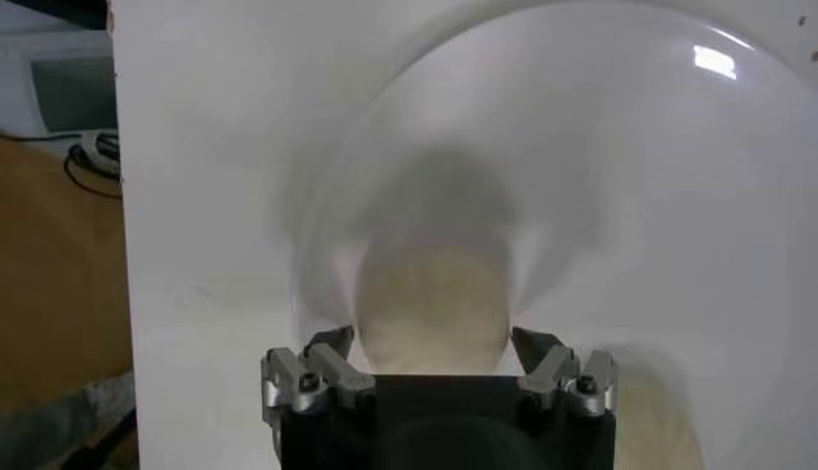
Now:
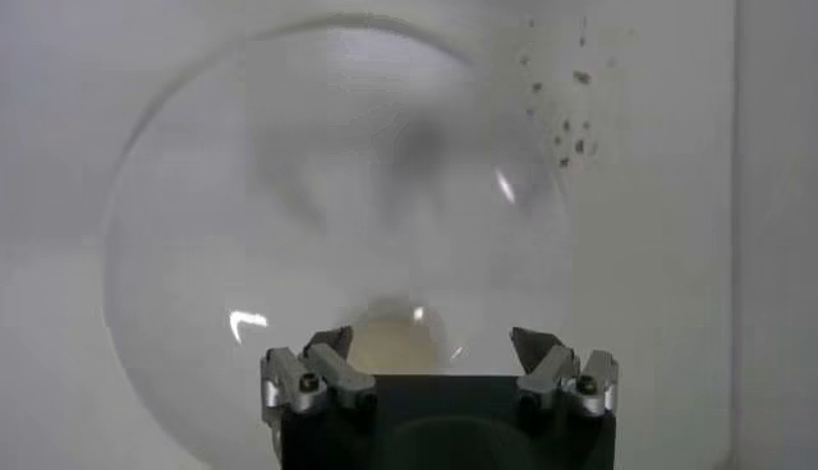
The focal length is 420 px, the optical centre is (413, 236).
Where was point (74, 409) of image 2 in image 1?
[269, 454]
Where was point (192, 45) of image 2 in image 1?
[376, 34]
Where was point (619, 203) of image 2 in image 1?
out of view
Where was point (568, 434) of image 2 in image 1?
on the gripper
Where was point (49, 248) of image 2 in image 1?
[236, 279]
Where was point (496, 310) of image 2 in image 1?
[762, 351]
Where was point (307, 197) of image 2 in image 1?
[517, 211]
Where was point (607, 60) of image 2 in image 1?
out of view
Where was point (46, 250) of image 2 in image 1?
[234, 282]
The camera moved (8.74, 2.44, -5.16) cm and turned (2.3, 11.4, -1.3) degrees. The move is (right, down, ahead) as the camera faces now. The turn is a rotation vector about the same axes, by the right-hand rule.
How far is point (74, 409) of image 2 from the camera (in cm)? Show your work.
In image 1: (269, 454)
Lens distortion: small
With the camera's turn undone = (269, 454) rotated by (-2.3, -11.4, 1.3) degrees = (156, 494)
Disparity in y = 494 - 409 = 85 px
Pixels from centre = 494 - 236 = 258 px
Depth = (focal length * move down - pixels from centre * move ahead) / disparity = (420 * 2.44 - 258 * (-5.16)) / 85 = (1024.8 - (-1331.28)) / 85 = 2356.08 / 85 = 27.7 cm
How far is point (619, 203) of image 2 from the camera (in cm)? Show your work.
In image 1: out of view, so can't triangulate
Depth ≈ 35.7 cm
